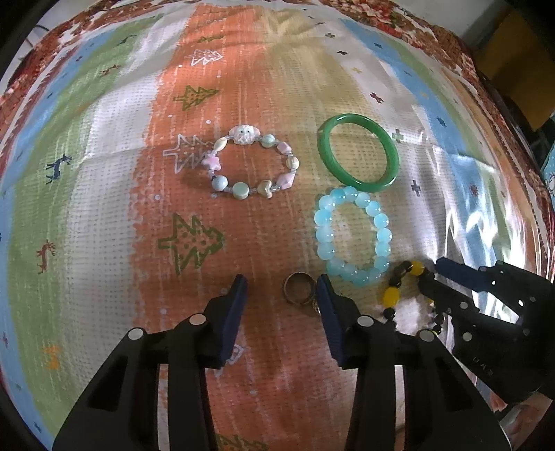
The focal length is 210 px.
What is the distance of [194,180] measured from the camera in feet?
0.434

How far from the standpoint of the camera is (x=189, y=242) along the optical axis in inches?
4.75

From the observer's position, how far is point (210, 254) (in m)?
0.122

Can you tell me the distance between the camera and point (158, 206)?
0.400 ft

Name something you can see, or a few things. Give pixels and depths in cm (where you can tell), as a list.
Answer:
- bronze ring (297, 287)
- green bangle (359, 153)
- light blue bead bracelet (352, 236)
- brown cabinet (520, 62)
- pastel charm bracelet (253, 163)
- striped cloth (104, 208): 11.2 cm

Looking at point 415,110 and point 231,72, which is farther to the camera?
point 415,110

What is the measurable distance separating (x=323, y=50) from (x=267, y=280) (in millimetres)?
299

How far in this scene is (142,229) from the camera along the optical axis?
115 millimetres

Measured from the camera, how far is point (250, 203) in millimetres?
136

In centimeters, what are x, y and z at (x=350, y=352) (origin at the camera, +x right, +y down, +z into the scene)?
(2.4, 4.3, 6.2)

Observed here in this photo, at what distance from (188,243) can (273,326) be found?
7.1 cm

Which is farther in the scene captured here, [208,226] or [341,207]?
[341,207]

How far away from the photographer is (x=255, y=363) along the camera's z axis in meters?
0.108

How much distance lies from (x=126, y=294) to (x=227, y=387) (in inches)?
3.28

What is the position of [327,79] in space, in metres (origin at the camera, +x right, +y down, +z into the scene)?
(0.051, -0.165, 0.189)

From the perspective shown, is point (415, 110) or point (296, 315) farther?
point (415, 110)

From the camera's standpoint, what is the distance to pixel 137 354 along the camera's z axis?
0.052m
